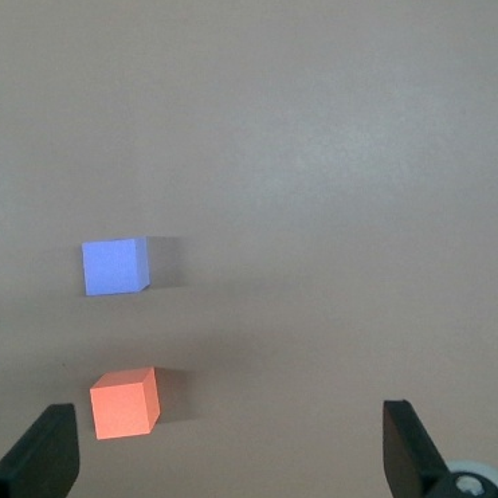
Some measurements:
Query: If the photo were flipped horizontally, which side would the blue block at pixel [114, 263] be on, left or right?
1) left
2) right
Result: 2)
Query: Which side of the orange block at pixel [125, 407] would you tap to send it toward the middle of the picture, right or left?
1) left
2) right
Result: 1)
